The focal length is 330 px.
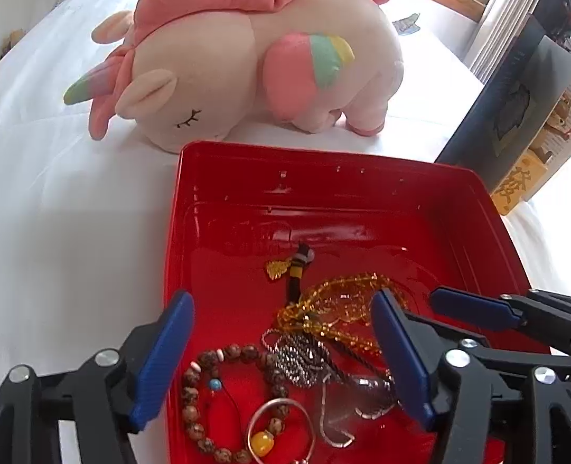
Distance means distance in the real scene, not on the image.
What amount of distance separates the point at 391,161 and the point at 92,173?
250 mm

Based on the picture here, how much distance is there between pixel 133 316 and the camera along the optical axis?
0.193 metres

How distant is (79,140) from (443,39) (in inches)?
82.82

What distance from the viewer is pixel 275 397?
7.14 inches

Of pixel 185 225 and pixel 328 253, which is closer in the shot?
pixel 185 225

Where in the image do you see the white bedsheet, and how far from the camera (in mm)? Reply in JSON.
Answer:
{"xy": [17, 238], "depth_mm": 195}

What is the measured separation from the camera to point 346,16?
0.224 metres

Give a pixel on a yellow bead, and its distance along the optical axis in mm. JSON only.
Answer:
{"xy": [262, 444], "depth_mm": 161}

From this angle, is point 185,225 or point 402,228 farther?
point 402,228

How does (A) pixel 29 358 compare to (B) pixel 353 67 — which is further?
(B) pixel 353 67

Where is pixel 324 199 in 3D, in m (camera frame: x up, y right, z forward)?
(0.027, 0.032, 0.265)

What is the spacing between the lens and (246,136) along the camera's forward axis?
0.306m

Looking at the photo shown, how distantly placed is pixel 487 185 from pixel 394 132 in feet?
0.450

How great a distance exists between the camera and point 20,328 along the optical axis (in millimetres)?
163

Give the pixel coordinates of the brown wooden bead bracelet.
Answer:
(207,396)

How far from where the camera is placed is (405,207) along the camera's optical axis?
0.290 m

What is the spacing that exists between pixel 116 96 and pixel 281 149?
0.125m

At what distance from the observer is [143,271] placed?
21.2 centimetres

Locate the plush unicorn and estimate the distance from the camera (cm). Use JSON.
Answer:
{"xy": [260, 64], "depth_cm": 21.1}

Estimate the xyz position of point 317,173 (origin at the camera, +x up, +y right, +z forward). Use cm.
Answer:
(4.3, 2.4, 23.9)

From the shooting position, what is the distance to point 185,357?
7.39 inches
